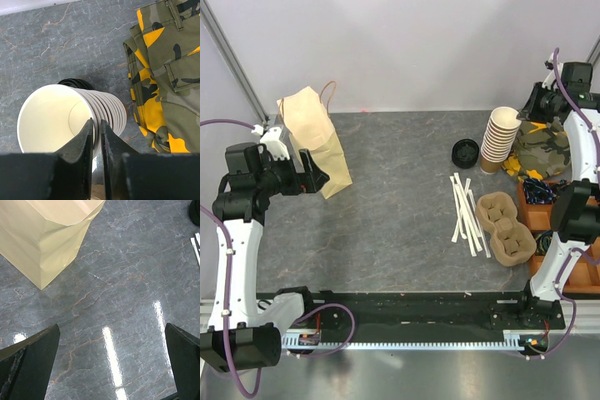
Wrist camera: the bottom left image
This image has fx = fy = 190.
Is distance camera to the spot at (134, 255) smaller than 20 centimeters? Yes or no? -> No
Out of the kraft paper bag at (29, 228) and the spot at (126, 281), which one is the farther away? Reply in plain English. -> It would be the spot at (126, 281).
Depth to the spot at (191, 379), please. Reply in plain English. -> Depth: 10 centimeters.
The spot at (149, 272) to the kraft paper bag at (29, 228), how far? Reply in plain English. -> My estimate is 36 centimeters.
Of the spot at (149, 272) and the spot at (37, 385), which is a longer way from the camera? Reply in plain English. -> I'd go with the spot at (149, 272).
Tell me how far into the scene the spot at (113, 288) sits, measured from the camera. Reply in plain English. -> About 44 centimeters.
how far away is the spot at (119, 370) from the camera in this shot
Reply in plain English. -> I'd estimate 41 centimeters.
